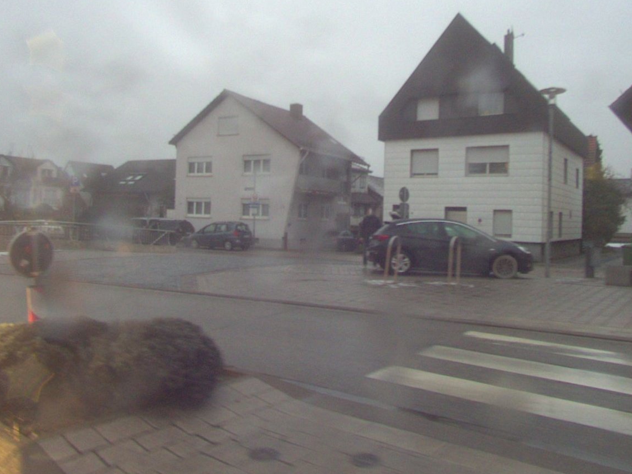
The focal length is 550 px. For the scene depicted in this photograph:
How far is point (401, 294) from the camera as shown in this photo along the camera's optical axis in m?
10.3

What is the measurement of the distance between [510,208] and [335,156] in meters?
13.7

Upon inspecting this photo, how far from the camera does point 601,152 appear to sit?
163 feet

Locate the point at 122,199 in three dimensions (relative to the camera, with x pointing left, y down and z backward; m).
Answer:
(20.61, -3.91, -58.21)

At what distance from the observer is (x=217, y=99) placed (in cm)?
3615

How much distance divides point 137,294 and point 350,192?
32989mm

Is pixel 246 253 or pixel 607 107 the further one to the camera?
pixel 246 253

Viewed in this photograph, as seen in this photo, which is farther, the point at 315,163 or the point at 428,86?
the point at 315,163

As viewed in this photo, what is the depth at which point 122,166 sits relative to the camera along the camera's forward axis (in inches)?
2468

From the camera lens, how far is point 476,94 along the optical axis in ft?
94.0

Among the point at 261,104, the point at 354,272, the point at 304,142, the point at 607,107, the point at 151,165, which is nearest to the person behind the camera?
the point at 354,272

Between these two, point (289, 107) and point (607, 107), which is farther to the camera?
point (289, 107)

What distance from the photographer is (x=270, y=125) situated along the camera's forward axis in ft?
114

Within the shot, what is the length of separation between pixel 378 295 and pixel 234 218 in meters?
26.7

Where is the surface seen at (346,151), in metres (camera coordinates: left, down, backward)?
(-2.38, -6.51, -42.85)

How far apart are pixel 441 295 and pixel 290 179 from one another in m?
24.3

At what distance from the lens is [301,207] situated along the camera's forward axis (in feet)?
120

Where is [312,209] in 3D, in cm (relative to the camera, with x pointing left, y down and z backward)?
(28, -185, -3763)

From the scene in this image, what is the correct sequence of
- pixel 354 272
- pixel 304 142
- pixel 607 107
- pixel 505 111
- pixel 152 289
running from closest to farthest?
1. pixel 152 289
2. pixel 354 272
3. pixel 607 107
4. pixel 505 111
5. pixel 304 142

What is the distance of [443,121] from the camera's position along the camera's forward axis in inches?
1158

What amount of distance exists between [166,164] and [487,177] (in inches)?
1599

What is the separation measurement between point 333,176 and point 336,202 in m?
1.93

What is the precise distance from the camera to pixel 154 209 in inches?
2121
